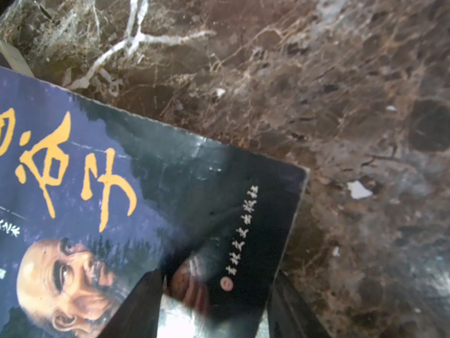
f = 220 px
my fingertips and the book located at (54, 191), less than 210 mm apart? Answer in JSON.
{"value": true}
